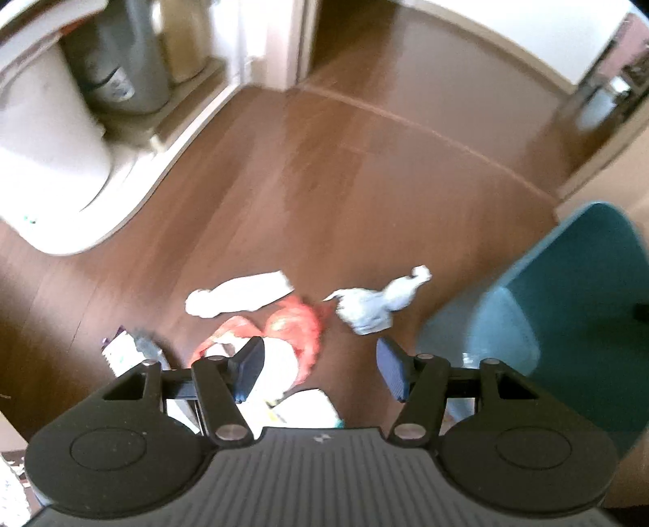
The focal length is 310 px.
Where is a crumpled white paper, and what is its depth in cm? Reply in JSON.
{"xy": [239, 294], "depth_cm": 43.2}
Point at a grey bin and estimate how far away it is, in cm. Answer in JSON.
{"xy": [118, 61], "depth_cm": 32.4}
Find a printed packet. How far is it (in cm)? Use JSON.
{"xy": [122, 351], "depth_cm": 33.4}
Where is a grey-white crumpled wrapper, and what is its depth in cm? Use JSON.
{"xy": [373, 304], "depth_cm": 44.6}
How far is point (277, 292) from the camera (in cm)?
44.2
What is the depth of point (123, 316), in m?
0.392
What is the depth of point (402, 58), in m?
0.834
